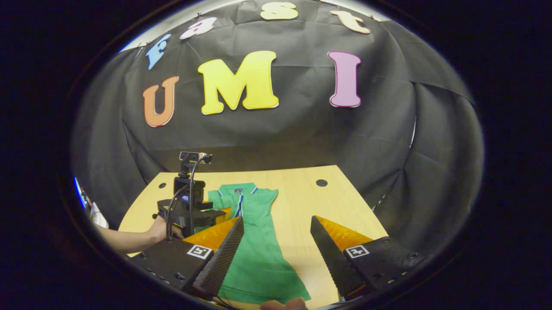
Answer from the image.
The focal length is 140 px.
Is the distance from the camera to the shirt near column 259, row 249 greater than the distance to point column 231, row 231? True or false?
true

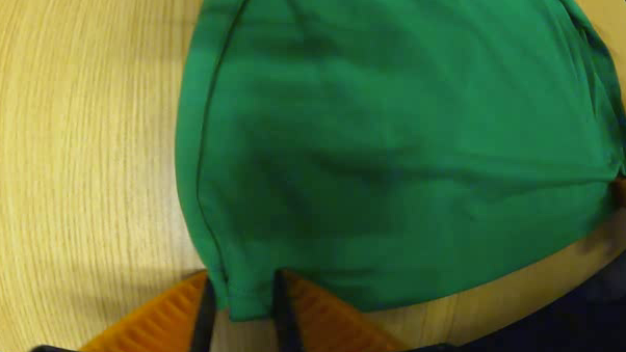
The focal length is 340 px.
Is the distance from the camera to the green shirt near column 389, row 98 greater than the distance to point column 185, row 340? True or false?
true

